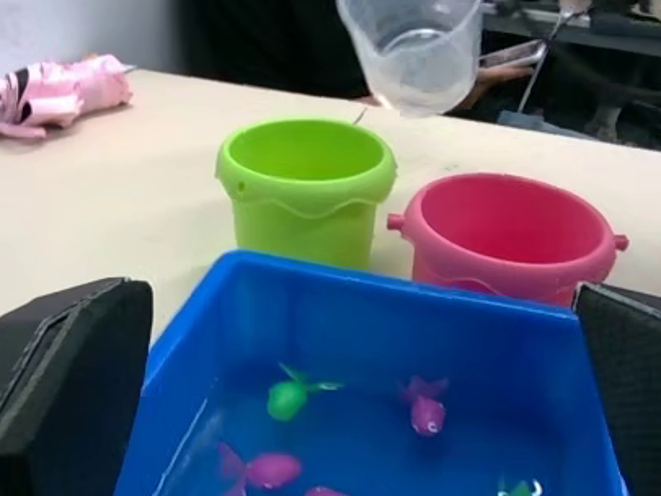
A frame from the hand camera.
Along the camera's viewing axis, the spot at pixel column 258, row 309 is 32 cm out.
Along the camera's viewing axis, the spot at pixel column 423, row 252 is 33 cm out.
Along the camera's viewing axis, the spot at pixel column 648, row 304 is 8 cm out.
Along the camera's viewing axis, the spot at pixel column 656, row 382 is 8 cm out.
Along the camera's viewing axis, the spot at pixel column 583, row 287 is 10 cm out.
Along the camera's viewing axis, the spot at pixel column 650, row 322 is 8 cm out.
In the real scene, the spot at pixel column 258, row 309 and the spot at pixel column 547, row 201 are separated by 18 cm, point to point.
